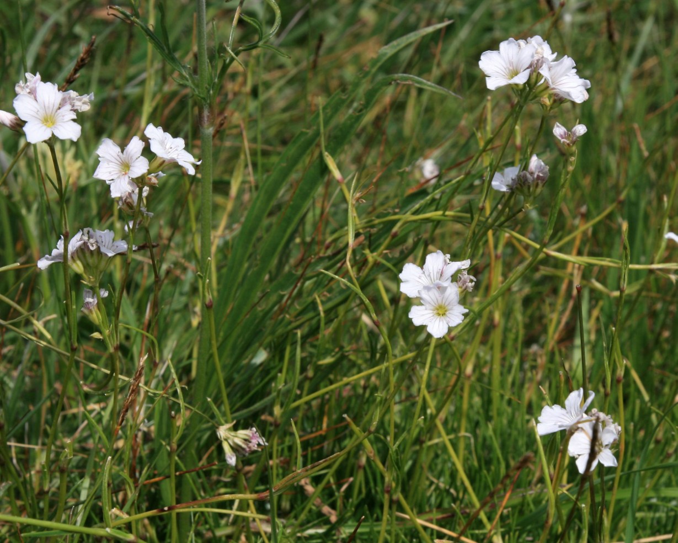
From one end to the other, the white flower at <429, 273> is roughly 2.7 centimetres.
